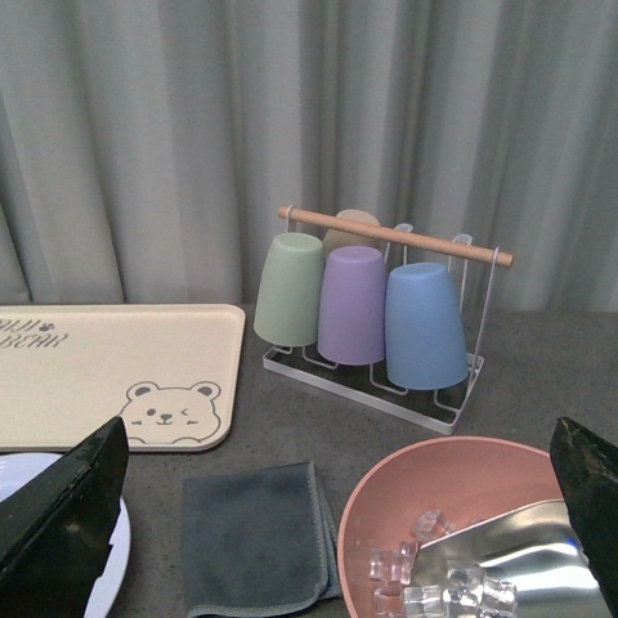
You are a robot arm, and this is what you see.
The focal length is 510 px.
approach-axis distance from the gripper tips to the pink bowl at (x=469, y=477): 19.4 centimetres
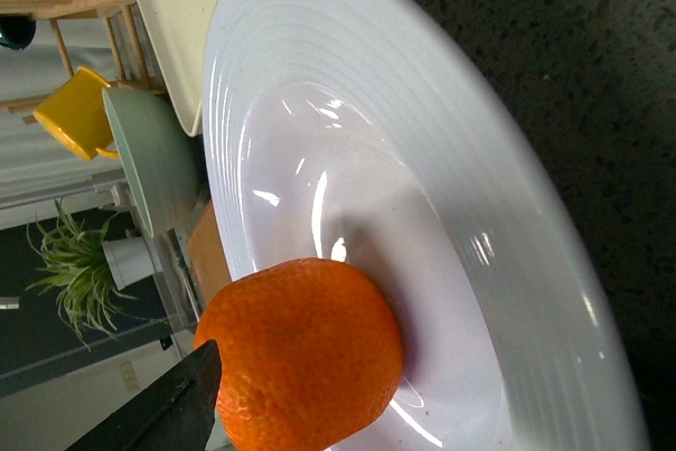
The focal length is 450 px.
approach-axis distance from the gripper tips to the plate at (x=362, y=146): 6.2 centimetres
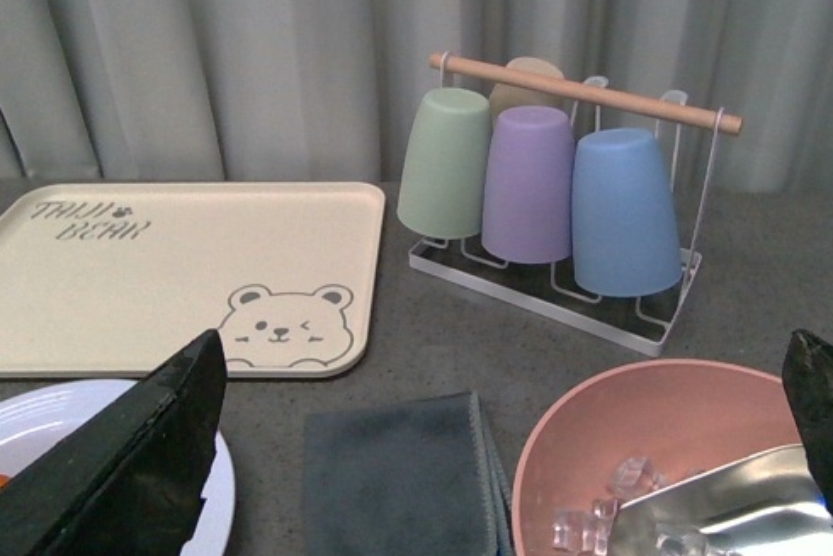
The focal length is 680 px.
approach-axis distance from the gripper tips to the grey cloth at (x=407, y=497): 18.2 centimetres
